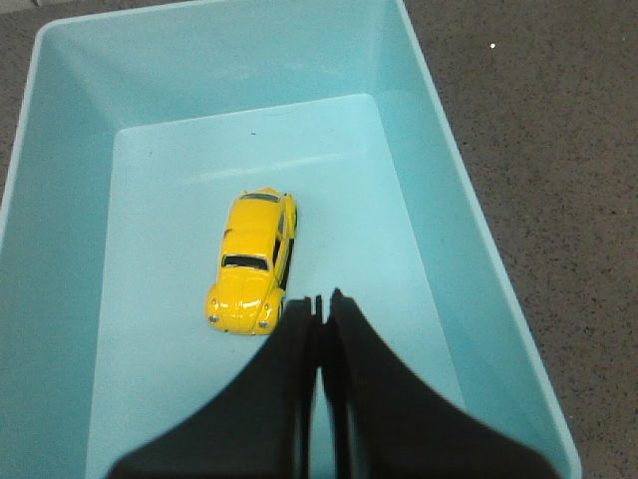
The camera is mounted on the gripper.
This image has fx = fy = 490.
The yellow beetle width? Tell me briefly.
Somewhere near 46 millimeters.
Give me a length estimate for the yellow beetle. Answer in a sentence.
My estimate is 98 millimeters.
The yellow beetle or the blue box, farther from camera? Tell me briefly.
the blue box
